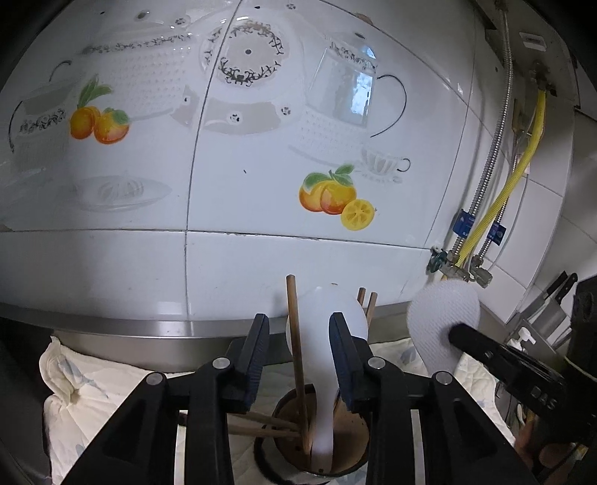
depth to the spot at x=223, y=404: 2.5 inches
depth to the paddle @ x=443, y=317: 6.1 inches
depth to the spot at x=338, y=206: 9.1 inches
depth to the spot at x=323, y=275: 10.8 inches
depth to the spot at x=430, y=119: 8.3 inches
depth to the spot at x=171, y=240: 7.2 inches
